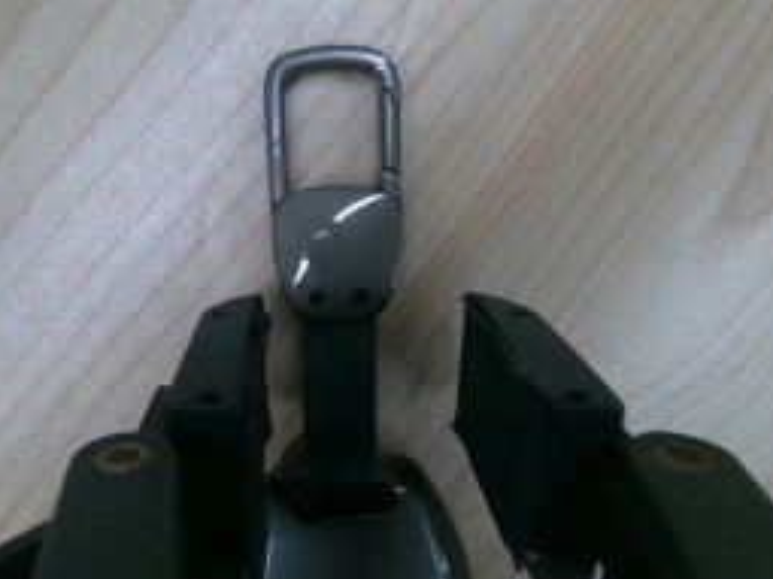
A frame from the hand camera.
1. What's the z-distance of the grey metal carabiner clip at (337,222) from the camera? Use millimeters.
Looks like 87 millimeters.
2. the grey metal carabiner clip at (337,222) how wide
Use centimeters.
I'd estimate 2.0 centimeters.
